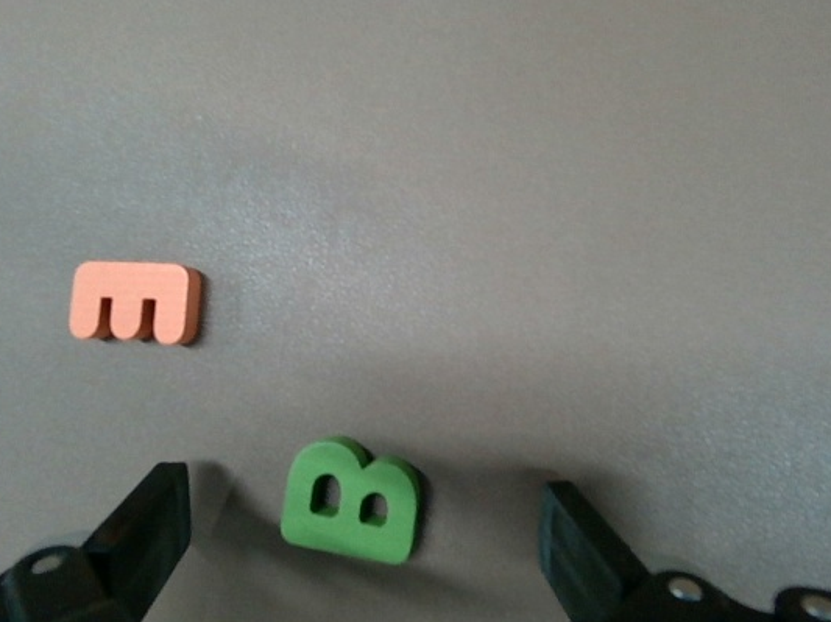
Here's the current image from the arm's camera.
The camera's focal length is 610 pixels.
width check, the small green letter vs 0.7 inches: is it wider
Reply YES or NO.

YES

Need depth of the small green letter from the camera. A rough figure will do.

5 inches

